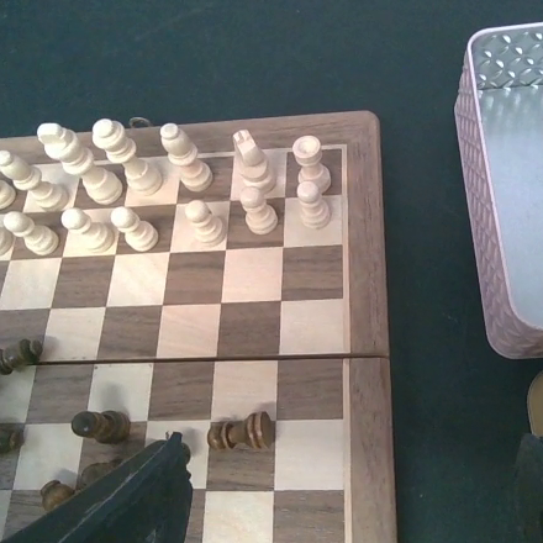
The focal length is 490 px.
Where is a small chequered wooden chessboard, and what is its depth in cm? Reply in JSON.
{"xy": [185, 336], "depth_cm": 23.7}
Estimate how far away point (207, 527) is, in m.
0.206
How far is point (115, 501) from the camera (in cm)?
6.7
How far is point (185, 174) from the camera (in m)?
0.258
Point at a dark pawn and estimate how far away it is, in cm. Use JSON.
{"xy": [109, 426], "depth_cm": 21.2}
